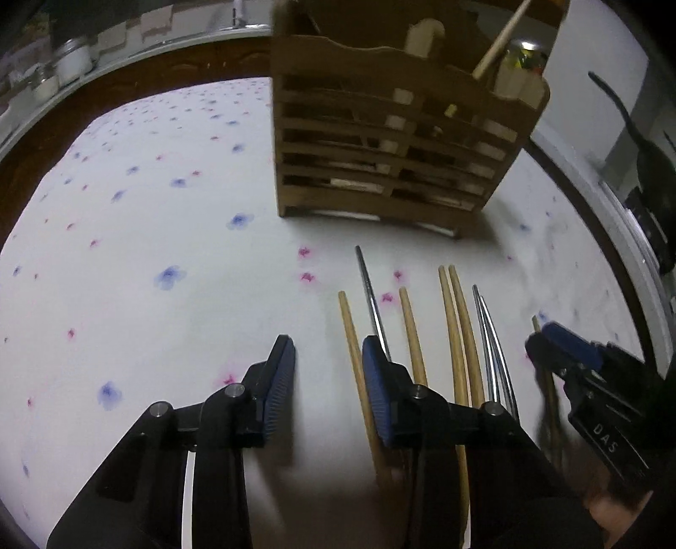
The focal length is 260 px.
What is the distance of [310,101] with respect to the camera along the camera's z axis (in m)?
0.104

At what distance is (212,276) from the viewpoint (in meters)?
0.141

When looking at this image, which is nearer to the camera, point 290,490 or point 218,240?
point 290,490

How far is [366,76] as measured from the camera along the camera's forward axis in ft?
0.299

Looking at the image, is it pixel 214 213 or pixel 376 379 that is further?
pixel 214 213

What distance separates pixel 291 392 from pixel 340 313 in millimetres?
49

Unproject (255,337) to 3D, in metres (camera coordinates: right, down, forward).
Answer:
(-0.036, 0.030, 0.126)

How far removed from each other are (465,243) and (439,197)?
4.9 centimetres

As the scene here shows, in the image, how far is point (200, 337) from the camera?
0.122 m

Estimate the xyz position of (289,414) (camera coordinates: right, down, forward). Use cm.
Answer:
(-1.7, 6.4, 10.8)

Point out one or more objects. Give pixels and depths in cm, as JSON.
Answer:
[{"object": "wooden holder", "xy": [393, 139], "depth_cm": 12.1}]

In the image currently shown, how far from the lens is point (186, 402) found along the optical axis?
103 mm

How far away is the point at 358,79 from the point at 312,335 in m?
0.127

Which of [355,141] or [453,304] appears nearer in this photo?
[355,141]

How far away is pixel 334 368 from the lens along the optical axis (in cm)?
12.3

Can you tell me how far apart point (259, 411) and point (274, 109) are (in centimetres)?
13.0

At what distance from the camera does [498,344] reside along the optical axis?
0.452 ft

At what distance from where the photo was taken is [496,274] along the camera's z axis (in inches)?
6.62
